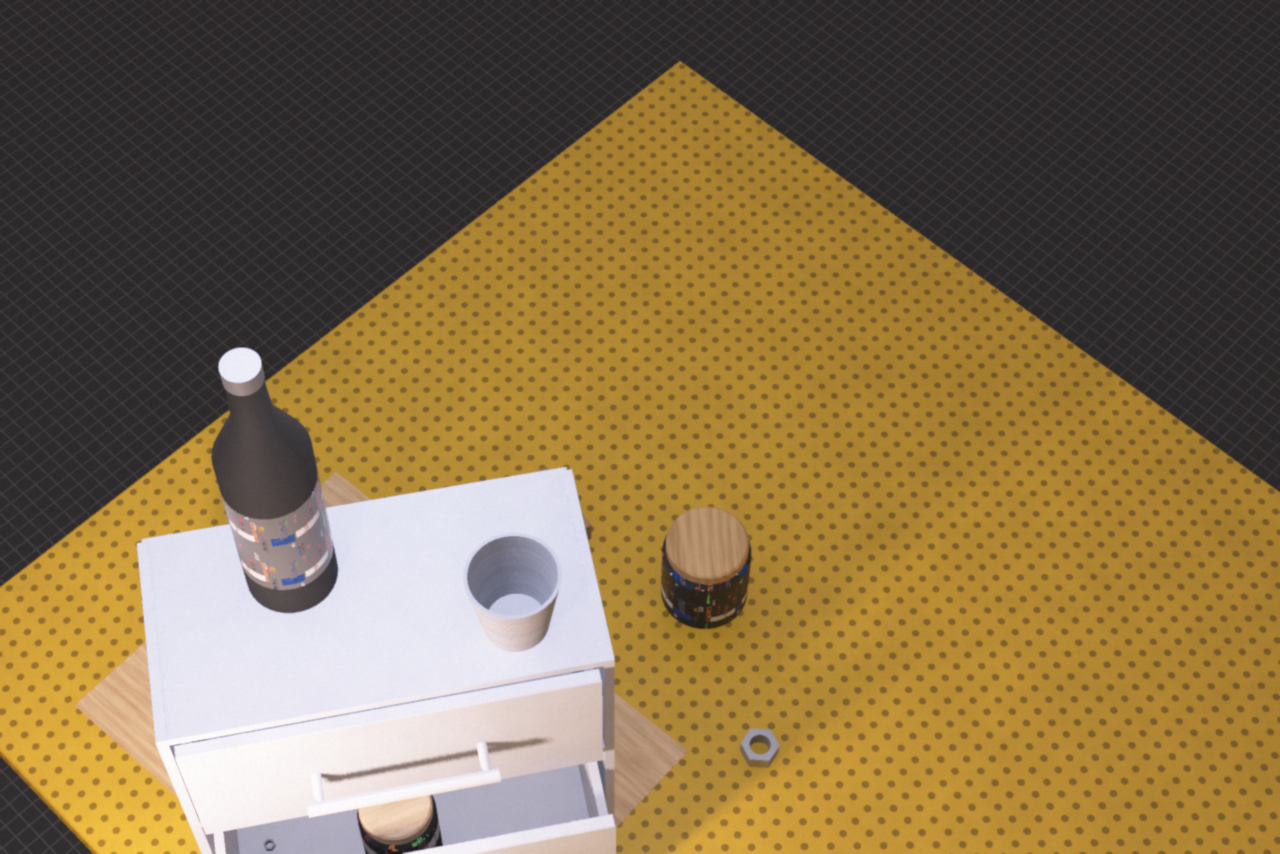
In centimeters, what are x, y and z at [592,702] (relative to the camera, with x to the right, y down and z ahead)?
(-3.9, 22.6, 178.4)

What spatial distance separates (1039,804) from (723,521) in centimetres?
40.1

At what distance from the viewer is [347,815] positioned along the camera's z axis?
202.8 centimetres

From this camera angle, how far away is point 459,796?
80.29 inches

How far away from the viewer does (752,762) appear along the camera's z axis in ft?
6.769

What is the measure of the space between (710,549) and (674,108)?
659 mm

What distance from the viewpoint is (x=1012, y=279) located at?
343.4cm

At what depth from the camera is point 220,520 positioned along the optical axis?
7.267 ft

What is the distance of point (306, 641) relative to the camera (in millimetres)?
1760

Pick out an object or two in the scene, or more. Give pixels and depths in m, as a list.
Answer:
- bottle (272,493): 1.620 m
- cup (513,589): 1.777 m

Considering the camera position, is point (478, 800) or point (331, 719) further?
point (478, 800)

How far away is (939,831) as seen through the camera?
6.686ft

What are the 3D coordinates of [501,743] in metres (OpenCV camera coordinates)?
(-0.116, 0.264, 1.813)

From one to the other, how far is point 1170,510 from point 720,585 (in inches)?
19.57

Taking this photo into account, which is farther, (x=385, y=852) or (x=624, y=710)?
(x=624, y=710)

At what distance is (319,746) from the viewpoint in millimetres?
1748

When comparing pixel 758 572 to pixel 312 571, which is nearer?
pixel 312 571

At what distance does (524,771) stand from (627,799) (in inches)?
8.27
